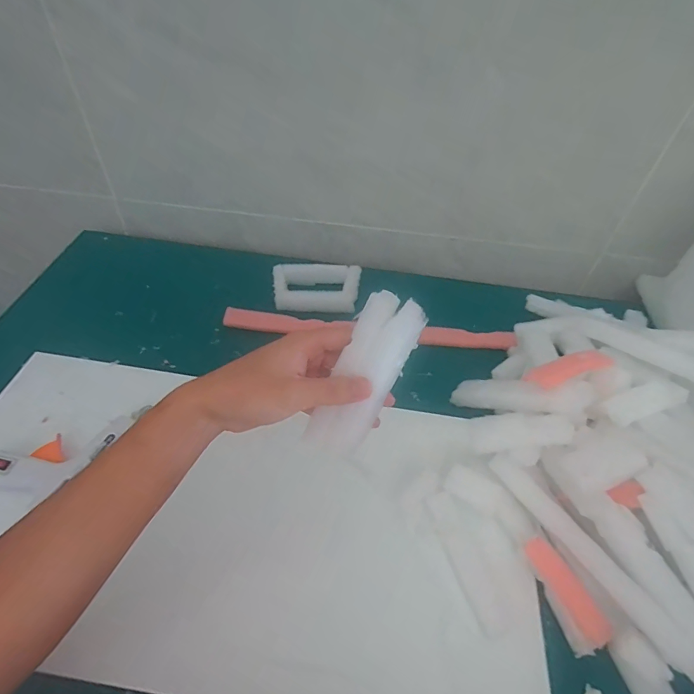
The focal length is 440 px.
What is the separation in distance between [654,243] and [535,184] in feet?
0.715

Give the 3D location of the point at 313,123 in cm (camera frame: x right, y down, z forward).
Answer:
(-4.7, -31.0, 60.8)

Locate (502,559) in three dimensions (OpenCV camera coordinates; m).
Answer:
(0.148, 0.203, 0.419)

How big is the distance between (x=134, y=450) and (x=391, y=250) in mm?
554

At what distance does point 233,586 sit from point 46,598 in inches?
9.51

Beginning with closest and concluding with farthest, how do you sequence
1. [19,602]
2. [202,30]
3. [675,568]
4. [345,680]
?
[19,602] < [675,568] < [345,680] < [202,30]

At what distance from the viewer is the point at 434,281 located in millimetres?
668

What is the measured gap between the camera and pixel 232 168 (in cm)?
69.0

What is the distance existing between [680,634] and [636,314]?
0.430 metres

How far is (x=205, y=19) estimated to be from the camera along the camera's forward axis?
1.778 feet

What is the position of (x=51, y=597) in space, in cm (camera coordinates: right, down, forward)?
(-19.0, 16.1, 28.3)

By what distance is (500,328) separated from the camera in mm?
658

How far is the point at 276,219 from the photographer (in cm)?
73.7

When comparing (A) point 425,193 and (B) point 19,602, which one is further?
(A) point 425,193

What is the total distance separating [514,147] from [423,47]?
18.9 cm

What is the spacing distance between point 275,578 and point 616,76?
0.718m

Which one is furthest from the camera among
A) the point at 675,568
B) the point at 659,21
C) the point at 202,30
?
the point at 202,30

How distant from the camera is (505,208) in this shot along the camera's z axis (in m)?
0.679

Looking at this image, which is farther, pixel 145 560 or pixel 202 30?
pixel 202 30

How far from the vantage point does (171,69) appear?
57.8cm

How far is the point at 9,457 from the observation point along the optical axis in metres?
0.433

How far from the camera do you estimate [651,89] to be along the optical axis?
0.534 meters

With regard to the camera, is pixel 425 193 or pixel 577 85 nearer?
pixel 577 85
